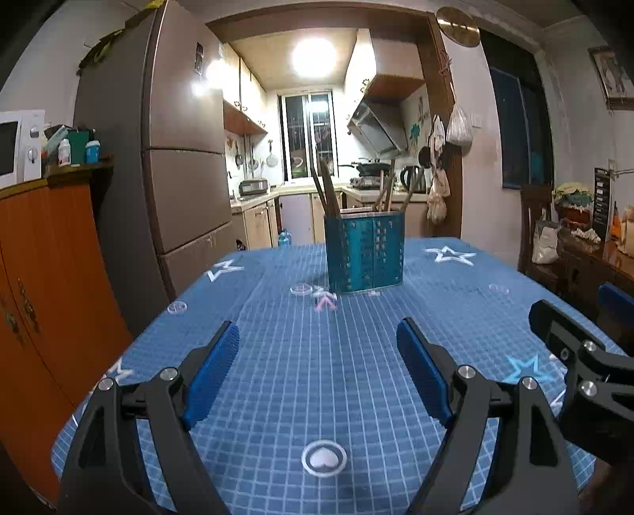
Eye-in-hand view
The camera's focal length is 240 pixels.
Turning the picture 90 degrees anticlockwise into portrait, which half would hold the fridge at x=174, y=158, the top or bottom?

bottom

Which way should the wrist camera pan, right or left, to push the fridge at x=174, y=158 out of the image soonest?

right

